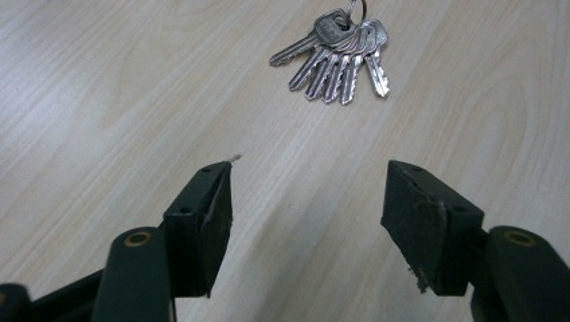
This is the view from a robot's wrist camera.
[INFO] keys (x, y): (340, 57)
[INFO] true distance the spot at (496, 106) to the spot at (144, 289): 17.4 cm
